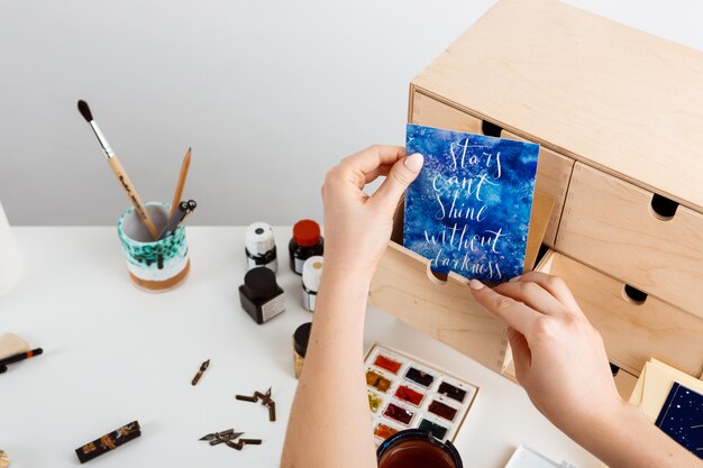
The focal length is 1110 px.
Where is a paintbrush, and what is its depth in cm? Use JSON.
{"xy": [119, 171], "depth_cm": 122.7}
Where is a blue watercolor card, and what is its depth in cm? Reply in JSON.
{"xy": [469, 202], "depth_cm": 106.8}
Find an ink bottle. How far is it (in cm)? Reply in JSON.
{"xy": [262, 294], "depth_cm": 123.0}
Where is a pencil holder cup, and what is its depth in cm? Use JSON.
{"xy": [152, 251], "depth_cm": 123.0}
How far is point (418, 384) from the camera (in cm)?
118.5
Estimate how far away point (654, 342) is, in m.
1.104
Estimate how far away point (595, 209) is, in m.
1.041
